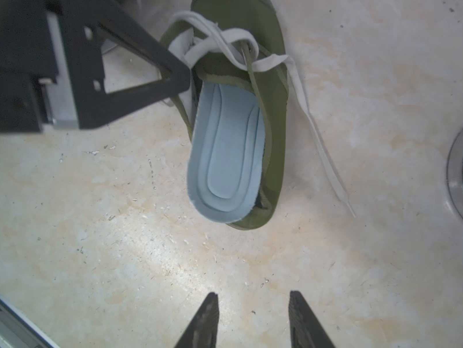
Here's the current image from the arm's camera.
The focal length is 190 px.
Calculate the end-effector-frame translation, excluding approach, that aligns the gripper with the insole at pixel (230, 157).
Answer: 0.9 in left, 1.2 in up.
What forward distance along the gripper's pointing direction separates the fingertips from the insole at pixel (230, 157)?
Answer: Approximately 3.7 in.
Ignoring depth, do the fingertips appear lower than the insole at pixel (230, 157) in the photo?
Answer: Yes.
